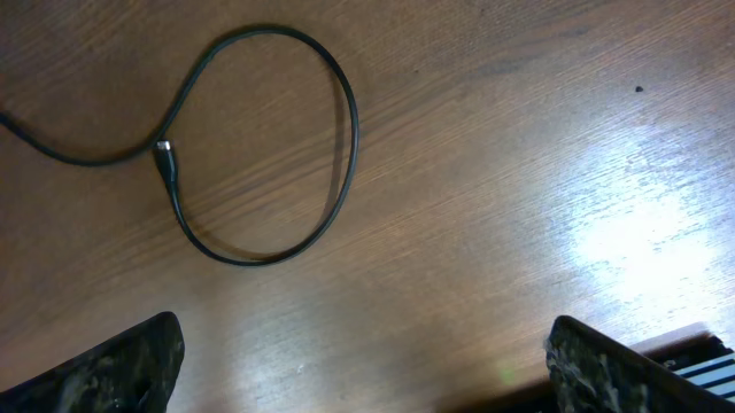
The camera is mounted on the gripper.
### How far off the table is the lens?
309 mm

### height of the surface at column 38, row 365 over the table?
0 mm

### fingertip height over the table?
232 mm

